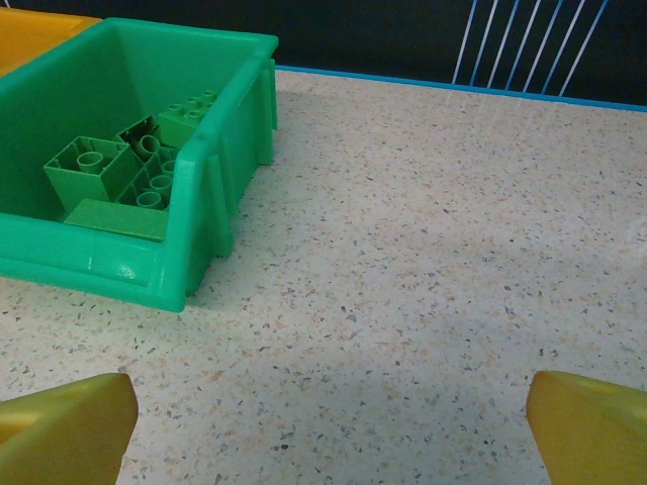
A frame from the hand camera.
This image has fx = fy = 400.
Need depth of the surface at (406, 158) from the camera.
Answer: About 30.3 cm
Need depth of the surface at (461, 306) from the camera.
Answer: About 21.1 cm
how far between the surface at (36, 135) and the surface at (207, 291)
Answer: About 12.4 cm
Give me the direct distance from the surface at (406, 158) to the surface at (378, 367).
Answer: About 17.5 cm
